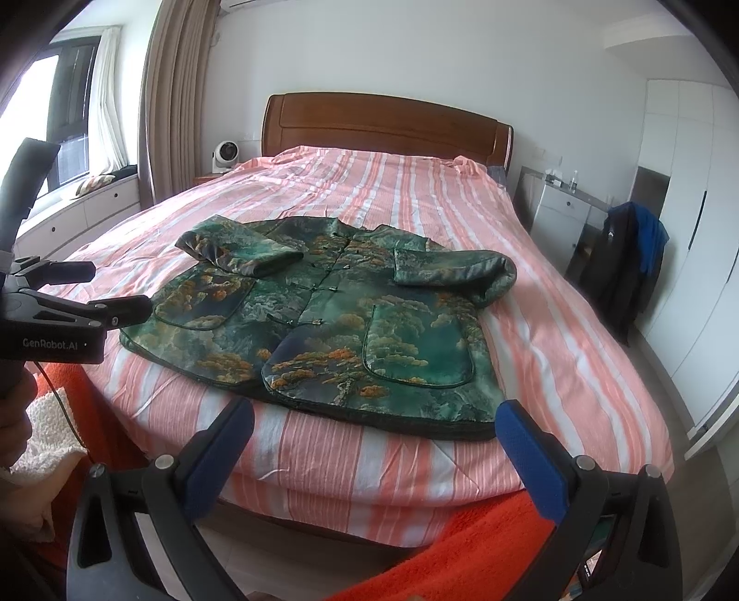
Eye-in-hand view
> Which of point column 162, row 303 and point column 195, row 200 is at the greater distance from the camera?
point column 195, row 200
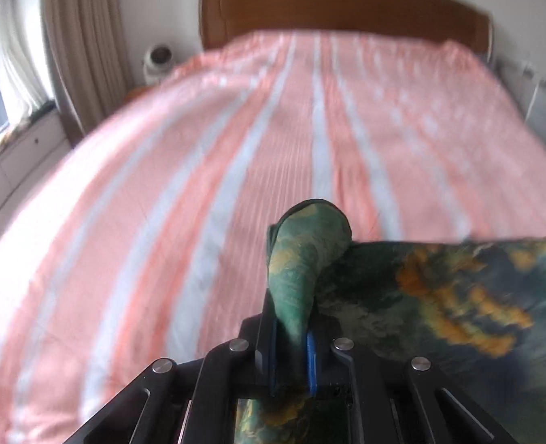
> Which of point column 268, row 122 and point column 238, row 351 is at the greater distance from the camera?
point column 268, row 122
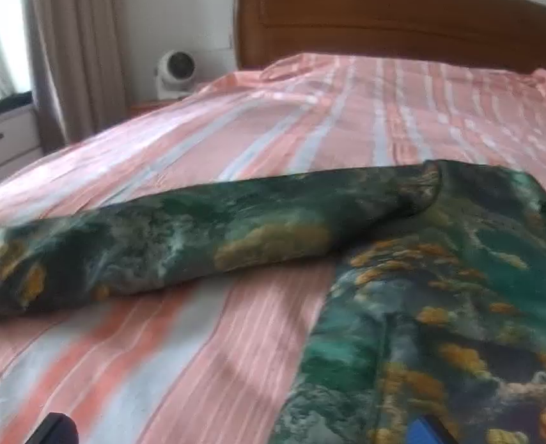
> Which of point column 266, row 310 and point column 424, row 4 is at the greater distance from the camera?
point column 424, row 4
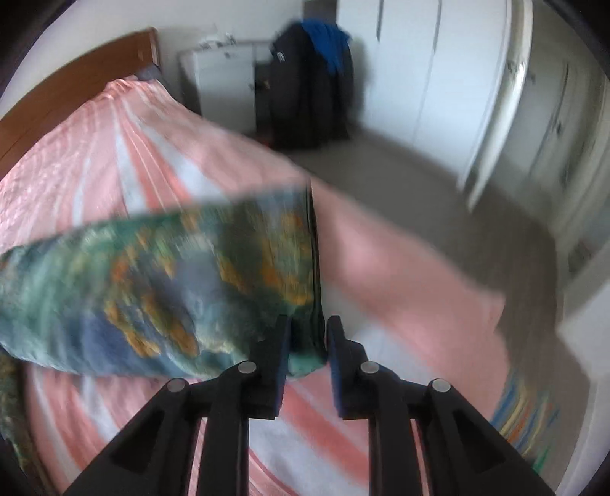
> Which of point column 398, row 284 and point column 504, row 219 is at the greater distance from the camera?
point column 504, row 219
